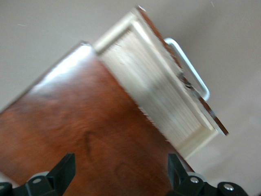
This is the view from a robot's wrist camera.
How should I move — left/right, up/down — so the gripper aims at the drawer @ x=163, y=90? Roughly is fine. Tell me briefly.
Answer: 85mm to the right and 67mm up should do it.
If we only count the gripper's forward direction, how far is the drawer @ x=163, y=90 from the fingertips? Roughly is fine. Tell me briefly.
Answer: About 217mm along the axis.
